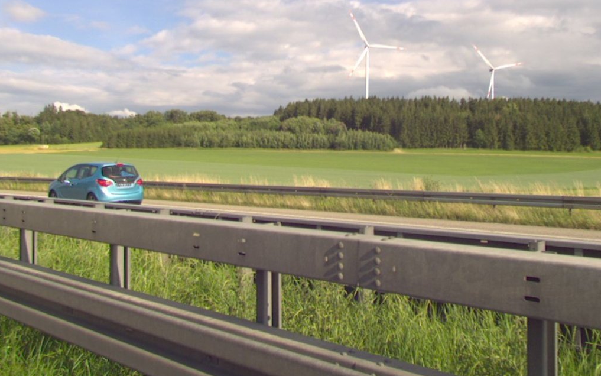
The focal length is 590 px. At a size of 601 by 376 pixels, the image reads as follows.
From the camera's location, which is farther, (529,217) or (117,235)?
(529,217)

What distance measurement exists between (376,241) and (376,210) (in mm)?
6361

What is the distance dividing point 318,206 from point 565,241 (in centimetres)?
978

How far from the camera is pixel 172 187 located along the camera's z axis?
17.0 meters

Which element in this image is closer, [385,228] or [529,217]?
[385,228]

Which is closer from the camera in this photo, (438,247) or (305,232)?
(438,247)

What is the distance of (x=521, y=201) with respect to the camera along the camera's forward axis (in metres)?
15.7

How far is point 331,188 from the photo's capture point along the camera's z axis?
21.4 metres

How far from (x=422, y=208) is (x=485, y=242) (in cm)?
574

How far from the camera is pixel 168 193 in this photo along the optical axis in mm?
16819

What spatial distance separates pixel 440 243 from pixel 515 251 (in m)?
1.48

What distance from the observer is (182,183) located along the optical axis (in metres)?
17.1

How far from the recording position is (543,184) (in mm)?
16076

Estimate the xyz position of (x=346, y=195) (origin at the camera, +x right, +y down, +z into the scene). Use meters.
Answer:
(1.52, 0.23, 19.58)

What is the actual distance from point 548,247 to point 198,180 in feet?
33.7

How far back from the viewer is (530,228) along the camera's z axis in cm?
1462

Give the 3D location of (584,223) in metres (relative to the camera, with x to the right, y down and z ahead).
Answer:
(6.89, 0.83, 14.44)

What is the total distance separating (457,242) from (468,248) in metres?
0.84

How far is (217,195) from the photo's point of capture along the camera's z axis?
24.3 m

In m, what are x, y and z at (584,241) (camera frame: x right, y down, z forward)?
(5.56, 1.00, 11.64)

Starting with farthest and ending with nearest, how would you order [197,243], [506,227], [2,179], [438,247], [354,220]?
1. [2,179]
2. [354,220]
3. [506,227]
4. [197,243]
5. [438,247]

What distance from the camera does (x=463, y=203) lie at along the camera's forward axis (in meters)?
16.7

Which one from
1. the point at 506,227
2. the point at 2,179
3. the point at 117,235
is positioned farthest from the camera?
the point at 2,179
